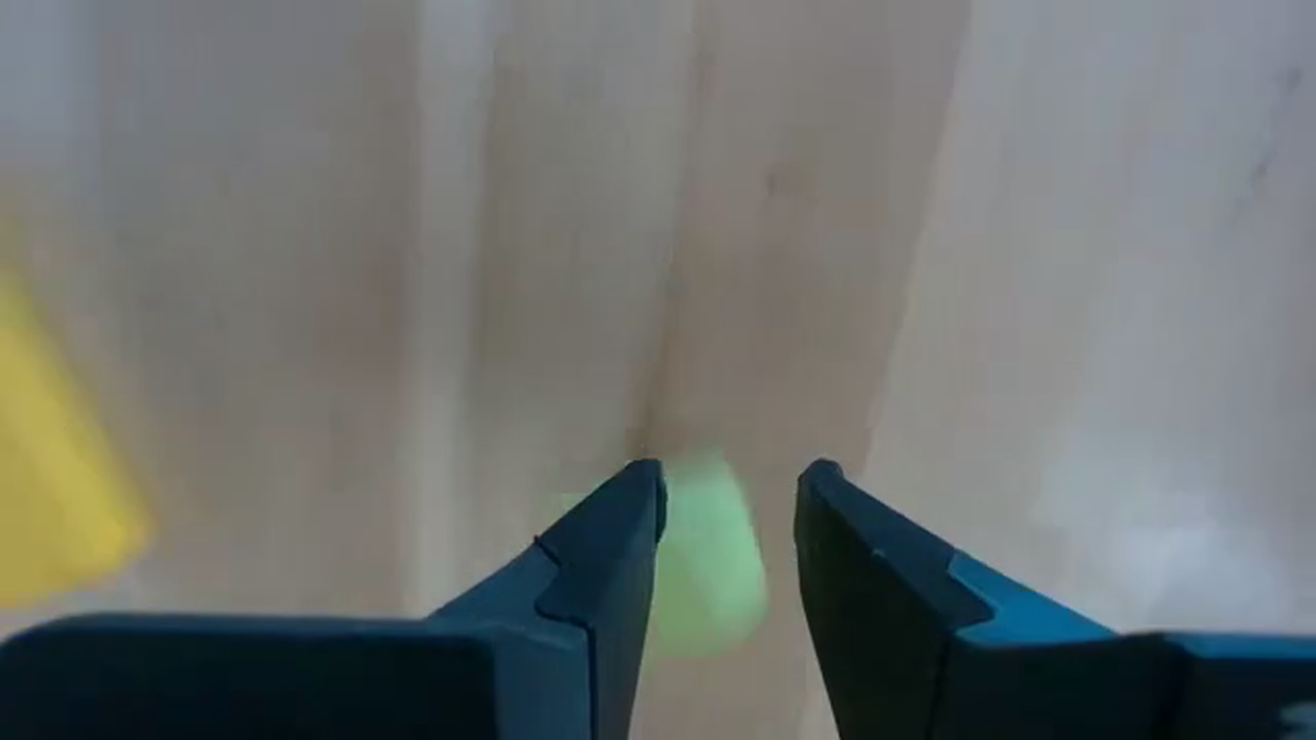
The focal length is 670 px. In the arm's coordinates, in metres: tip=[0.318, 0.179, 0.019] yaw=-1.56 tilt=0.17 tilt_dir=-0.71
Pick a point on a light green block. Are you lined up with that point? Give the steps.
Light green block: pixel (708, 556)
Going straight down, the gripper lands at: (697, 442)
Offset right in the picture ≈ 0.003 m
Offset up in the picture ≈ -0.027 m
Picture right, in the arm's axes = (cos(yaw), sin(yaw)) = (cos(-1.56), sin(-1.56)) = (0.011, -1.000)
Picture up, in the arm's axes = (-sin(yaw), cos(yaw)) = (1.000, 0.011)
Move = offset right × picture right + offset up × picture up = 0.003 × (0.011, -1.000) + (-0.027) × (1.000, 0.011) = (-0.027, -0.003) m
New position = tip + move = (0.318, 0.179) + (-0.027, -0.003) = (0.291, 0.176) m
Distance to move = √((-0.027)² + (-0.003)²) = 0.027 m
Lined up (within 0.02 m)? 0.027 ≥ 0.02, so no
